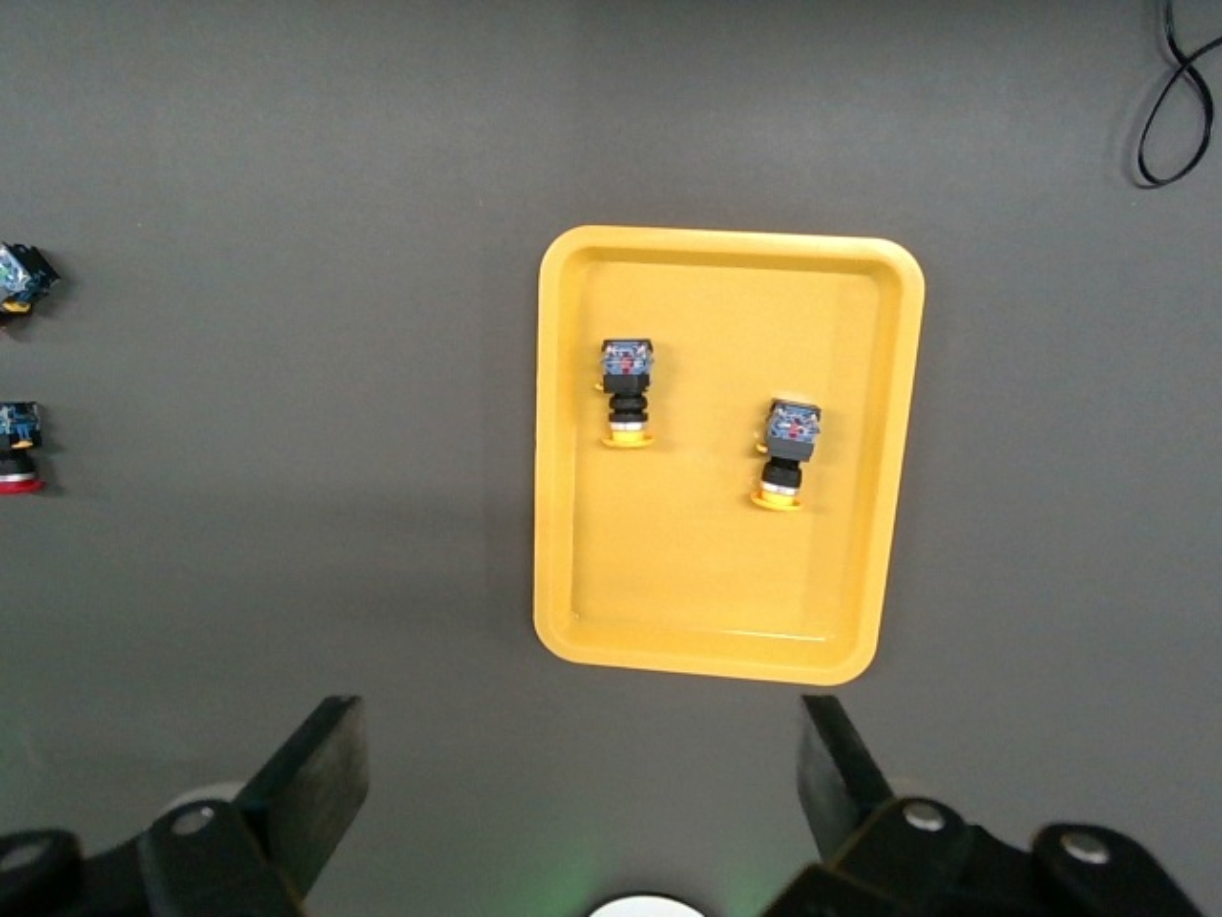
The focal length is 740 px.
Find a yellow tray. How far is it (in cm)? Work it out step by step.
Position in the image: (663, 572)
Endpoints: (712, 672), (734, 234)
Apparent span = √((734 - 712)² + (672 - 234)²) = 439 px
Physical span ≈ 32.9 cm
Distance = focal length · physical span / apparent span = 740 · 32.9 / 439 = 55.5 cm
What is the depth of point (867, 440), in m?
0.543
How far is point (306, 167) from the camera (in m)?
0.549
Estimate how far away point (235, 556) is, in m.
0.631
